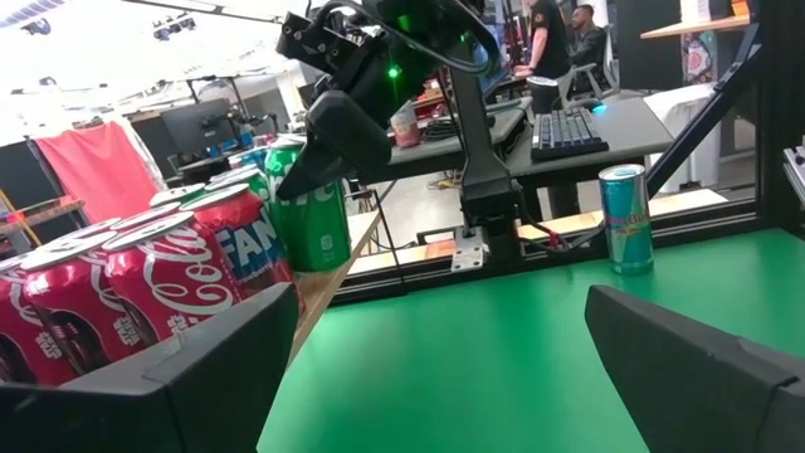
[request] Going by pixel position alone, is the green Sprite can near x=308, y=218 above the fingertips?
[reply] yes
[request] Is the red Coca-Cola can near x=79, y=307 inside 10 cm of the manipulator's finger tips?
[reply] no
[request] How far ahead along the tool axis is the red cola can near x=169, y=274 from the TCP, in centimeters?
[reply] about 11.4 cm
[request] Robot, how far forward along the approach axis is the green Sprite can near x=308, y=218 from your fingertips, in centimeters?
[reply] about 24.3 cm
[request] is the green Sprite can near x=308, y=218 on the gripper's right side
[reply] no
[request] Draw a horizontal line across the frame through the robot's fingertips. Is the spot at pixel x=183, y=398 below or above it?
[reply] below
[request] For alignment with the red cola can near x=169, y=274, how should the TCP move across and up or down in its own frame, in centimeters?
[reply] left: 14.8 cm, down: 4.9 cm
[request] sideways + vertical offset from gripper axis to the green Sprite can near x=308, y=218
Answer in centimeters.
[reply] left: 9.6 cm, down: 5.7 cm
